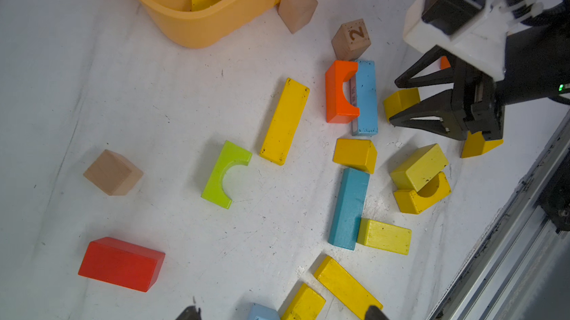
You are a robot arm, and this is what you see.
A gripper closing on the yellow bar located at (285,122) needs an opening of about 3 centimetres.
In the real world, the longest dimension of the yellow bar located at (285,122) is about 9 centimetres.
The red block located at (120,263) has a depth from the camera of 21 centimetres.
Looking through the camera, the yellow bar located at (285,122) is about 26 centimetres away.
